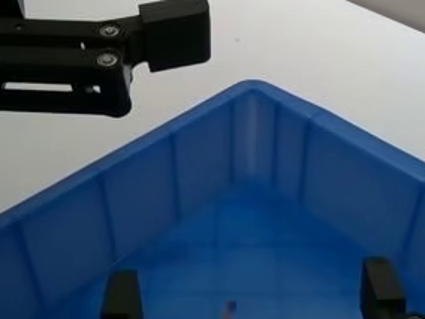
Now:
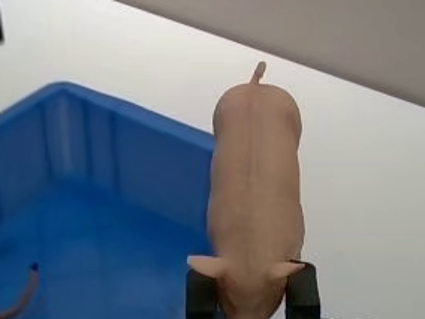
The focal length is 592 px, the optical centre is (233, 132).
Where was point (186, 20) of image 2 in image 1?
[387, 12]
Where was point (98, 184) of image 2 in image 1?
[280, 193]
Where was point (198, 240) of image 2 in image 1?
hidden
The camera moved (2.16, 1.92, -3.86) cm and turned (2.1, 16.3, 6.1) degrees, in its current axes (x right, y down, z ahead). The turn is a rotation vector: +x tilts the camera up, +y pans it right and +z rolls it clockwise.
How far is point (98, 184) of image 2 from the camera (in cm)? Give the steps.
Same point in image 1: (280, 193)
Lens distortion: small
With the camera's turn undone = (280, 193) rotated by (-2.1, -16.3, -6.1) degrees = (118, 220)
Parallax in y = 220 − 184 = 36 px
Pixels from centre = 220 − 132 = 88 px
Depth = (focal length × move down − pixels from centre × move ahead) ÷ parallax = (592 × 1.92 − 88 × (-3.86)) ÷ 36 = (1136.64 − (-339.68)) ÷ 36 = 1476.32 ÷ 36 = 41.0 cm
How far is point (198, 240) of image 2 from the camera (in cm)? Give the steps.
Same point in image 1: hidden, so can't triangulate
Depth ≈ 38.3 cm
